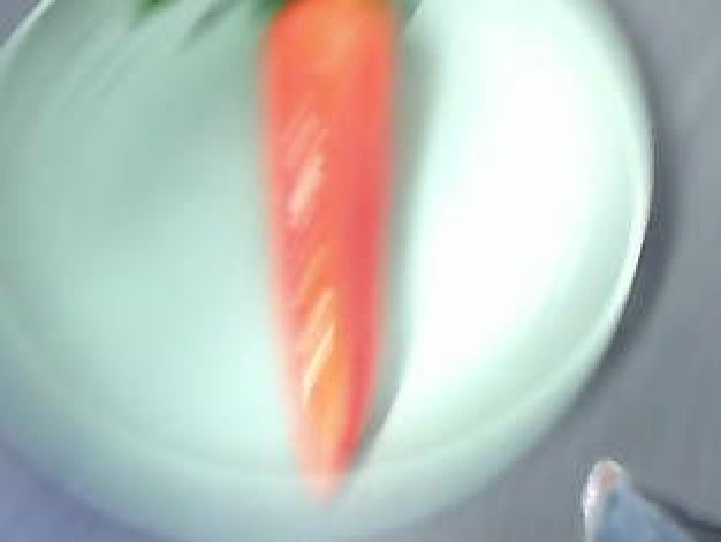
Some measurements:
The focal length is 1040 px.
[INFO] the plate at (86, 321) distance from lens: 31.0 centimetres
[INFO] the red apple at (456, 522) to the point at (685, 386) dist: Not visible
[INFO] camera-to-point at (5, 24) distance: 34.6 centimetres
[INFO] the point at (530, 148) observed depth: 31.0 centimetres
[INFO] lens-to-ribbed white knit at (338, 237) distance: Ribbed white knit not found
